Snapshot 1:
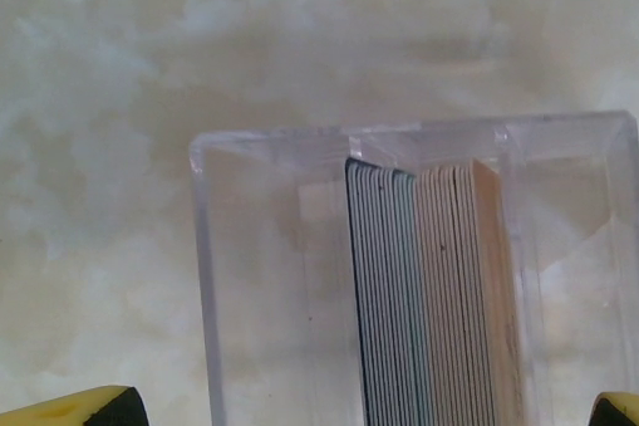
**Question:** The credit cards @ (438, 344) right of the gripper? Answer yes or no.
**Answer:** Yes.

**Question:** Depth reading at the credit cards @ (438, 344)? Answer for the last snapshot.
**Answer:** 9 centimetres.

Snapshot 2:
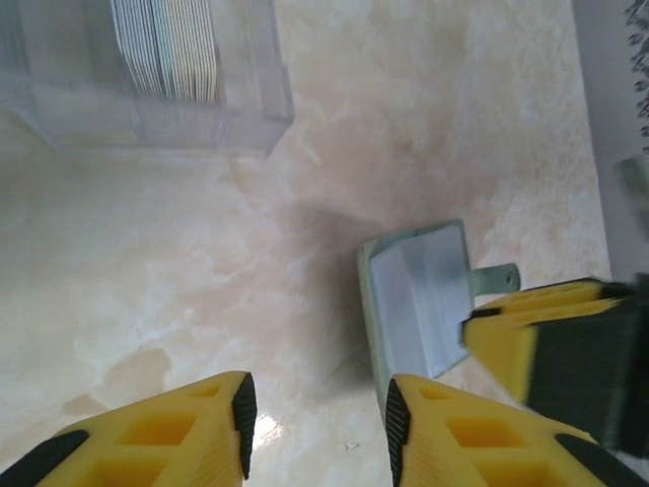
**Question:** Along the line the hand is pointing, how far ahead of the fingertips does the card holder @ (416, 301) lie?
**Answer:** 14 centimetres.

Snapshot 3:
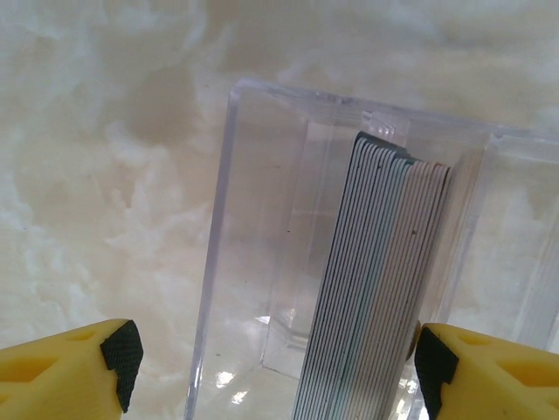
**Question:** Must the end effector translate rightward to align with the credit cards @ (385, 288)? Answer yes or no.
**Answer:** Yes.

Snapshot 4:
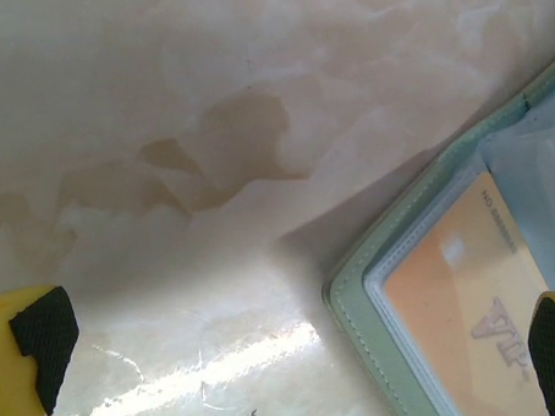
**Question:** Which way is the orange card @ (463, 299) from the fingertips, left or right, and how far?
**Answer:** 5 centimetres to the right.

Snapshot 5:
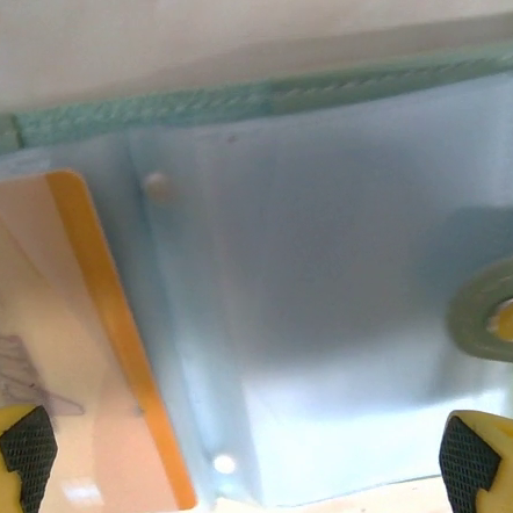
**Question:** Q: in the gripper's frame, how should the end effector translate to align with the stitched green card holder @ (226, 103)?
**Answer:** 0 centimetres to the left; 6 centimetres up.

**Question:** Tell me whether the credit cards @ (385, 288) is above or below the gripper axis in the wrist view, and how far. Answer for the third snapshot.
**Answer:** 2 centimetres up.

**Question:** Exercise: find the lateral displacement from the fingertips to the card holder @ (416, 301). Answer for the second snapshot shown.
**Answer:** 6 centimetres to the right.

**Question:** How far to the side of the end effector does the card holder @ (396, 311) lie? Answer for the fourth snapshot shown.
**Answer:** 3 centimetres to the right.

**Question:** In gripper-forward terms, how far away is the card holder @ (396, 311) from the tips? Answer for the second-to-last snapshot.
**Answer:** 3 centimetres.

